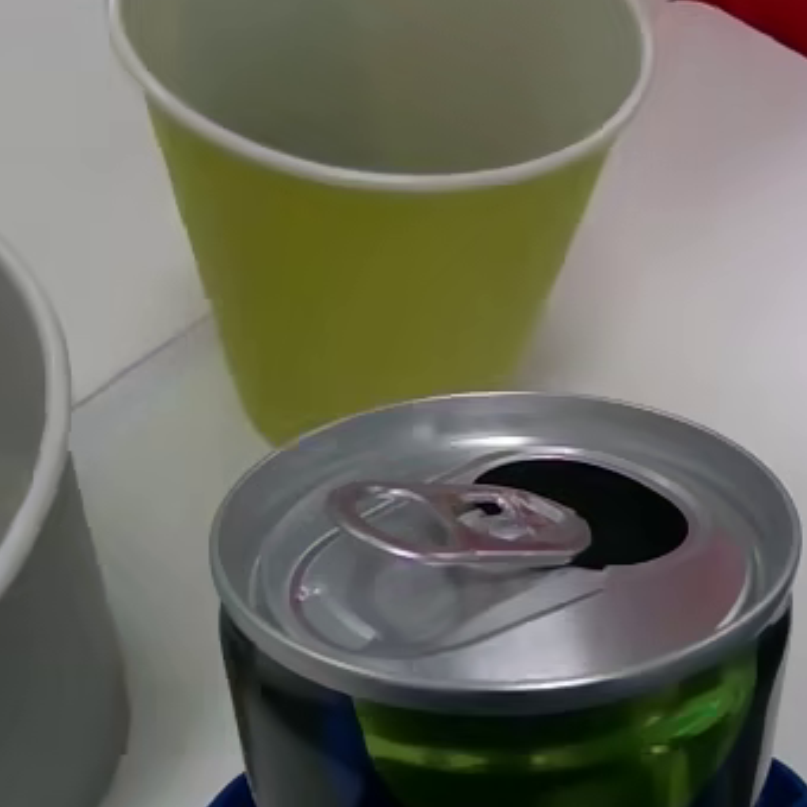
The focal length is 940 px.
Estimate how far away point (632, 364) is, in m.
0.572
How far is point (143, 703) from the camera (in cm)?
41.8
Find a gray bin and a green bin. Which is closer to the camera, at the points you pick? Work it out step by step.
Gray bin: pixel (20, 615), depth ≈ 23.8 cm
Green bin: pixel (371, 129), depth ≈ 48.9 cm
Compare the depths: 23.8 < 48.9
Answer: gray bin
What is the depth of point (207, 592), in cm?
45.1
